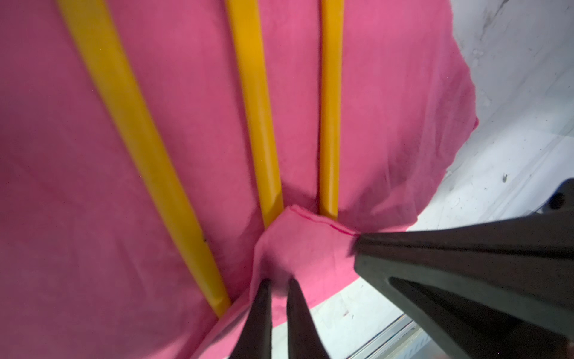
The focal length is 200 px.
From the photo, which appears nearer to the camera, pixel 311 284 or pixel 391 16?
pixel 391 16

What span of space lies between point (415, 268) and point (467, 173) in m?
0.12

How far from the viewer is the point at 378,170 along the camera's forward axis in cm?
10.0

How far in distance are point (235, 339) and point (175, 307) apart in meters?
0.04

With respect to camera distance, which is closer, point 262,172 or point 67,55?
point 67,55

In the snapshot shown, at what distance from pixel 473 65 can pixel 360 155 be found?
86 millimetres

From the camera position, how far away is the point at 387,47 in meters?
0.08

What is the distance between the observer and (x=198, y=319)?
0.276 feet

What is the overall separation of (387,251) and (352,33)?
81mm

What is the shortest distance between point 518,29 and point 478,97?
3.9 cm

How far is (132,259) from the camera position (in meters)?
0.06

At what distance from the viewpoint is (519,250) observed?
0.227ft

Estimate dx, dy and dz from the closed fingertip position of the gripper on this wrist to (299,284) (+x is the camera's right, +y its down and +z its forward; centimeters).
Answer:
(0.8, -0.7, -0.7)

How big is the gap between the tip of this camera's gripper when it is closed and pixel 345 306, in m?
0.08

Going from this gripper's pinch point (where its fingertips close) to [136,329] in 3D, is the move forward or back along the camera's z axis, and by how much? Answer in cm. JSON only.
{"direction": "back", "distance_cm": 2.1}

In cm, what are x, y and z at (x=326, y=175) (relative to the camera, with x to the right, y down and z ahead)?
(1.8, -0.1, 8.3)

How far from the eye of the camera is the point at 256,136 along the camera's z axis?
0.06 meters

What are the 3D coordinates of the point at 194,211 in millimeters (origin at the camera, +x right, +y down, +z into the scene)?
(-29, 11, 68)

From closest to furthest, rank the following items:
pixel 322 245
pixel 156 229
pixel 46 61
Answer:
pixel 46 61, pixel 156 229, pixel 322 245

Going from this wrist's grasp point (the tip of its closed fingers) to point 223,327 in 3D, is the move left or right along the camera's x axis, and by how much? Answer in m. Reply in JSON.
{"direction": "left", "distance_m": 0.024}

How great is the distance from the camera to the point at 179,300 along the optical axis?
0.251 ft

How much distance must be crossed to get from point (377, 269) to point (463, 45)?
112 mm

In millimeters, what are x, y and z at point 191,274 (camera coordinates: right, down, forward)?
(-33, 33, 74)

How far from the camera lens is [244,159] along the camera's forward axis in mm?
69

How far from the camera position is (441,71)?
9.5 cm

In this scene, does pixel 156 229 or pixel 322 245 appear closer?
pixel 156 229

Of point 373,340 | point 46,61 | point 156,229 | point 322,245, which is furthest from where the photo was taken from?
point 373,340
